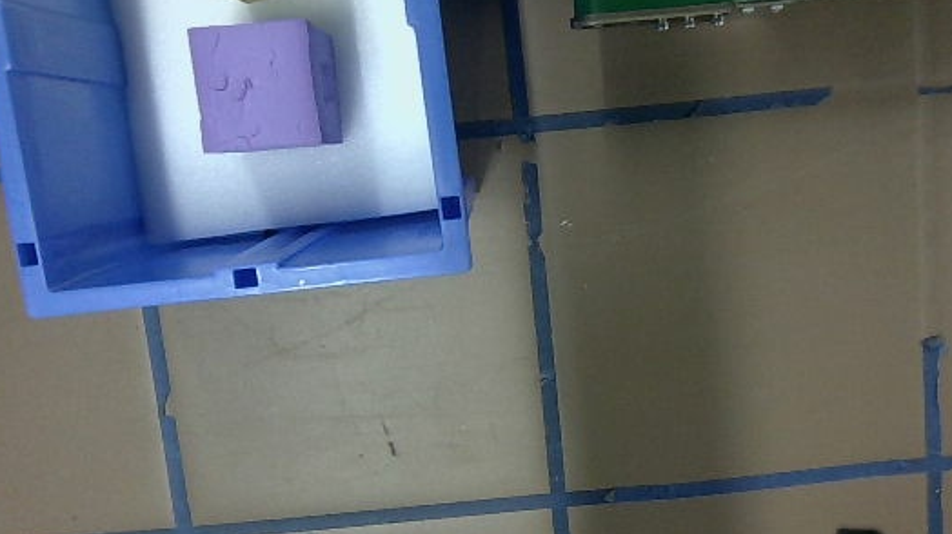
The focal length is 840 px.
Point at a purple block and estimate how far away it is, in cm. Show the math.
Position in the image: (267, 86)
Opposite edges: (260, 22), (270, 147)
Apparent size = sqrt((270 - 260)^2 + (147 - 22)^2) = 125 px
True size ≈ 5.9 cm
Depth = focal length * true size / apparent size = 840 * 5.9 / 125 = 39.6 cm
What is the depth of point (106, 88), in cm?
44.3
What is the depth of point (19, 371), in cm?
52.6
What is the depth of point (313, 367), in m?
0.525
